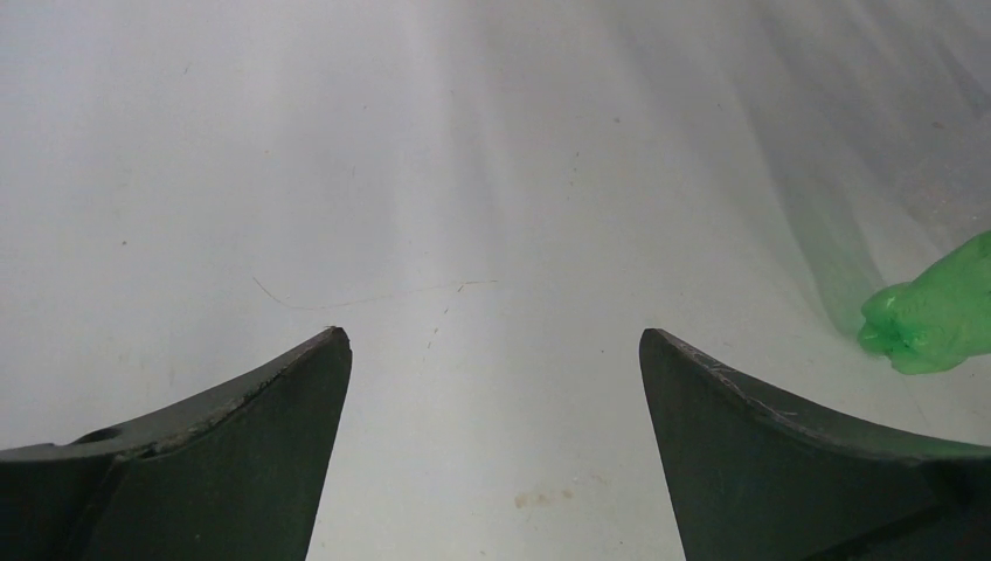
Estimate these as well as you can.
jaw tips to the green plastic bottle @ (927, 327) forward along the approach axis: 9 centimeters
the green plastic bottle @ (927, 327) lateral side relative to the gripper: Right
